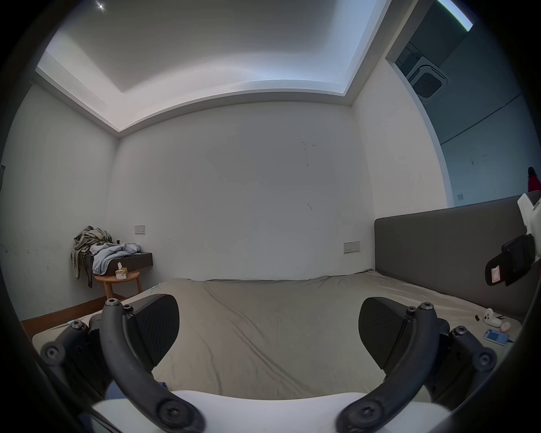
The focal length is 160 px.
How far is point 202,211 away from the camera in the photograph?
1403 mm

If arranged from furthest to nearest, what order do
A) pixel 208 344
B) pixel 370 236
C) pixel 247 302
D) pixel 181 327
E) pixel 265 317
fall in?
1. pixel 370 236
2. pixel 247 302
3. pixel 265 317
4. pixel 181 327
5. pixel 208 344

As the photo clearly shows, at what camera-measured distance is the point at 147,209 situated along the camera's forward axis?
1407 millimetres

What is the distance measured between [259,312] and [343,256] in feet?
3.077

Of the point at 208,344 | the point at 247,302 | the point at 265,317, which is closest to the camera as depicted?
the point at 208,344

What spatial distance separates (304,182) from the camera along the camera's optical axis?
141.6cm

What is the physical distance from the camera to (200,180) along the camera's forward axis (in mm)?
1429

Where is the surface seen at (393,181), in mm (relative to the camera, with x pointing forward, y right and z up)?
(1067, 1031, 302)

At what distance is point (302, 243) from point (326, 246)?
8.65 inches

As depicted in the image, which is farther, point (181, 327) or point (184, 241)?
point (184, 241)

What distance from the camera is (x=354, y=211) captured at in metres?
1.385

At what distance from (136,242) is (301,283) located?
5.885ft

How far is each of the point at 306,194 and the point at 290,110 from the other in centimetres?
96.2

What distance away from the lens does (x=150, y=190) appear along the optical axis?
4.673ft

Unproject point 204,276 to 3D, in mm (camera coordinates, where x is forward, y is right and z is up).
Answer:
(1353, -618, -550)

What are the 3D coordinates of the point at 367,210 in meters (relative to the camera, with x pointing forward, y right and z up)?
(1.383, 0.943, 0.066)

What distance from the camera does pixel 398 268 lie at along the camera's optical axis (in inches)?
37.41

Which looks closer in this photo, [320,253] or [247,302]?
[247,302]

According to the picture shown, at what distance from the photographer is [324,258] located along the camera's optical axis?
135.6 cm

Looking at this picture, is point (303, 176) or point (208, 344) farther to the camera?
point (303, 176)

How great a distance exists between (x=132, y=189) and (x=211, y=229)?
1.195m

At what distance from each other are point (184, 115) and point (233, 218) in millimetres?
1435

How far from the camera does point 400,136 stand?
2.881ft
